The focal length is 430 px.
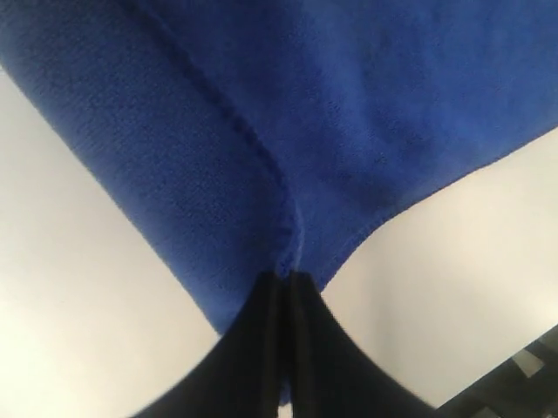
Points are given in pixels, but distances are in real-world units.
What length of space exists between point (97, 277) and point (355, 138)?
11.6 centimetres

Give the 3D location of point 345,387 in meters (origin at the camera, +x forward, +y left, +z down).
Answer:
(0.067, -0.011, 0.031)

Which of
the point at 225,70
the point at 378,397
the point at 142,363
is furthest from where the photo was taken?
the point at 142,363

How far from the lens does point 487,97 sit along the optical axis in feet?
0.708

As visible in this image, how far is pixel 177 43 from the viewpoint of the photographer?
0.454 feet

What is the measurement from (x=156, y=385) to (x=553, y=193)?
255 mm

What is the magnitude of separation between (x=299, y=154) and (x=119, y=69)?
0.076m

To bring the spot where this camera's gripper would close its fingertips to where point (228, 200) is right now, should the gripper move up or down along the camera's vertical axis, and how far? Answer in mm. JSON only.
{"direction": "up", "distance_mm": 28}

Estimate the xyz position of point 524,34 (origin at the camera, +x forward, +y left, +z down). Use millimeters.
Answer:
(213, -121, -76)

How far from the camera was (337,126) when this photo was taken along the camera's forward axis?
17.7 centimetres

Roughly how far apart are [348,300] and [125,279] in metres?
0.116

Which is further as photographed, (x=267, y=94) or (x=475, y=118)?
(x=475, y=118)

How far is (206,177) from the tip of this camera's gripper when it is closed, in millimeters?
48

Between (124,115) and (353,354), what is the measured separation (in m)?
0.095

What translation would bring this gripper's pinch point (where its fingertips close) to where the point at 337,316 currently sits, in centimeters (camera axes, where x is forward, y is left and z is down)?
(10.7, -3.0, 3.5)

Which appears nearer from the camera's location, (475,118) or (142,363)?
(142,363)

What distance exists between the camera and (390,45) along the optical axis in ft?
0.596

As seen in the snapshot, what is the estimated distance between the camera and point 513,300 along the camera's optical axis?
29.4cm

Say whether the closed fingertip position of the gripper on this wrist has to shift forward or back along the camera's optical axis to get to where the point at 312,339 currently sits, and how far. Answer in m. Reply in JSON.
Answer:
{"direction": "back", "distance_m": 0.037}

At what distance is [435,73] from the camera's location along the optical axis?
0.196m

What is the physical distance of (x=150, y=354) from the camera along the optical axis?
17.8 centimetres

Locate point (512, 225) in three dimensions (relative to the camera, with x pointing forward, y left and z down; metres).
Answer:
(0.265, -0.144, 0.022)

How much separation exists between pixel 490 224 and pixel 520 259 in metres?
0.048

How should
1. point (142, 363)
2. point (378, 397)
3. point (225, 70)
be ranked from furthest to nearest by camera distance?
1. point (142, 363)
2. point (225, 70)
3. point (378, 397)

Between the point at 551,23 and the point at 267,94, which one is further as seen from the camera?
the point at 551,23

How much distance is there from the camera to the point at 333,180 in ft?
0.610

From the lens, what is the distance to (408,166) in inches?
8.05
